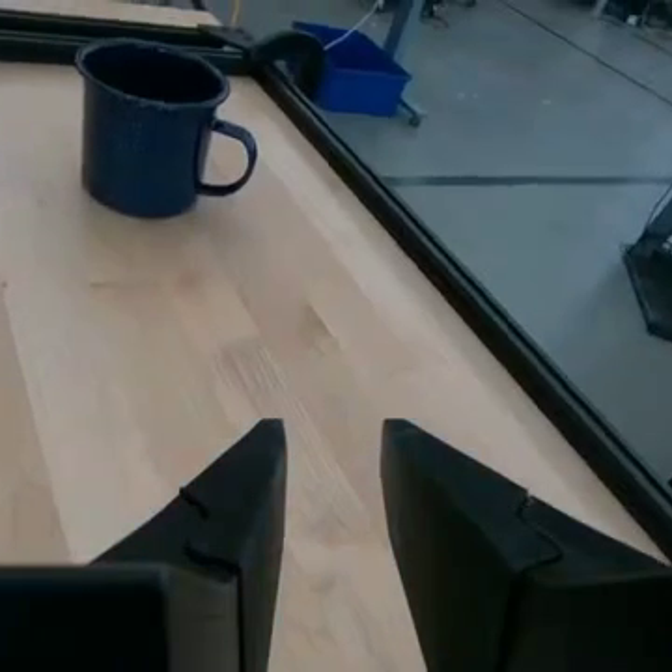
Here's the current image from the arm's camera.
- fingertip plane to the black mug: 31 centimeters.
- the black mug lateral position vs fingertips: Left by 10 centimeters.
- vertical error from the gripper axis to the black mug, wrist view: Up by 4 centimeters.
